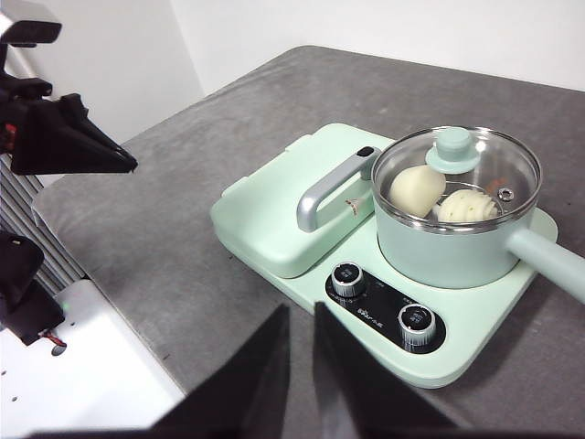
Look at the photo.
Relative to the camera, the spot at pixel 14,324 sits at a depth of 51.6 centimeters.
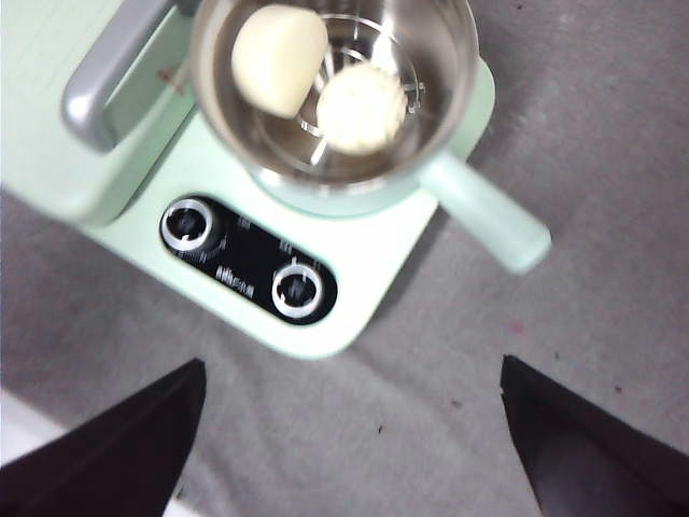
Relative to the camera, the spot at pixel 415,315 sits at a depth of 38.5 centimeters.
